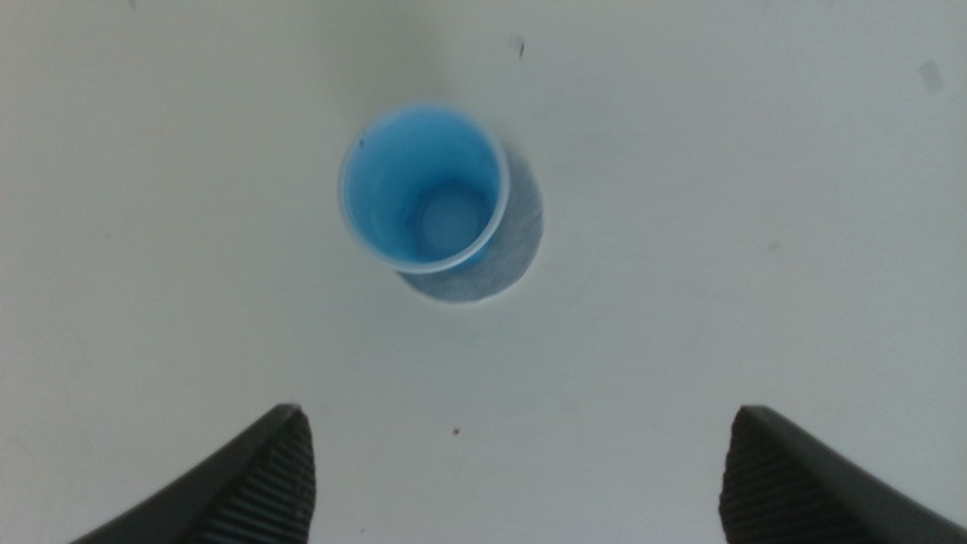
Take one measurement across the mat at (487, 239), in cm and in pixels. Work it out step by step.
Physical size ~ 8.2 cm
Opposite edges: (439, 300), (535, 181)
Size in pixels = sqrt((535 - 439)**2 + (300 - 181)**2) = 153 px
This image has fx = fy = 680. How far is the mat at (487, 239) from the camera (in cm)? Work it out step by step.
Depth = focal length * physical size / size in pixels = 680 * 8.2 / 153 = 36.4 cm
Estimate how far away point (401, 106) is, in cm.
38.6
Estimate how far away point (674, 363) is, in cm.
34.6
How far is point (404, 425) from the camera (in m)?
0.357
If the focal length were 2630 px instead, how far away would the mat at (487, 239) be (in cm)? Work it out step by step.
Depth = focal length * physical size / size in pixels = 2630 * 8.2 / 153 = 141.0 cm
